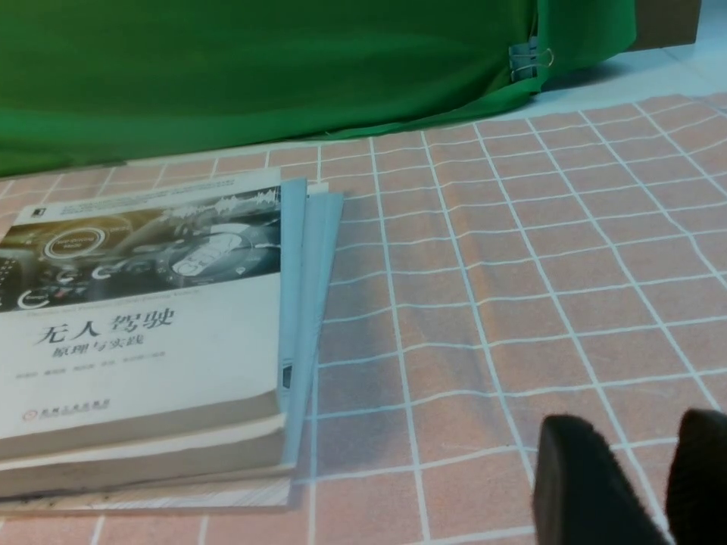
Relative to the camera, pixel column 294, row 194 sits at a depth of 43.6 centimeters.
Between pixel column 400, row 93 and pixel column 666, row 29, the distance is 25.9 centimeters.
Looking through the camera, pixel column 327, row 28 is about 55.5 centimeters away.
Pixel column 28, row 107 appears at a camera distance of 60.0 centimeters.
Looking through the camera, pixel column 400, row 93 is about 58.1 centimeters away.
